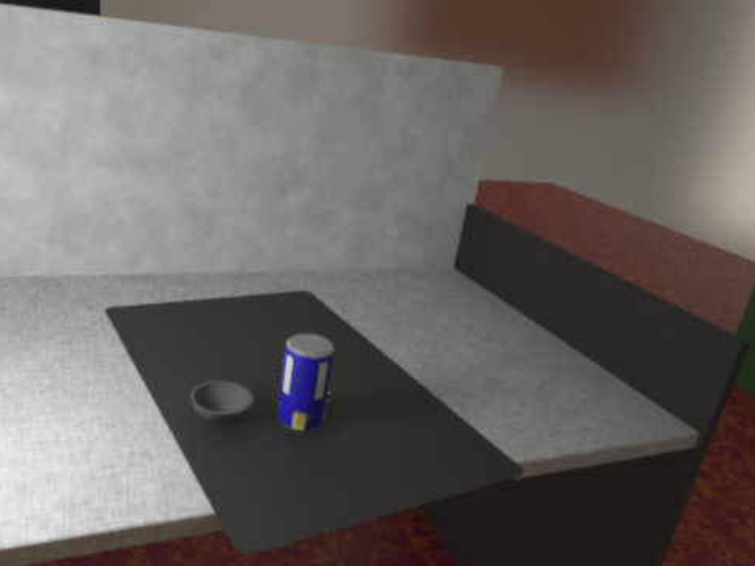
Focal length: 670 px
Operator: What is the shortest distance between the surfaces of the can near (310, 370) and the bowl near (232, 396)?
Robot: Approx. 37 millimeters
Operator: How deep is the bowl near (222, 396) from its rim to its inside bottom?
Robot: Approx. 30 millimeters
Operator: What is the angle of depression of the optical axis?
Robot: Approx. 20°
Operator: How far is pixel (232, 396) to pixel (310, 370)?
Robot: Approx. 139 millimeters
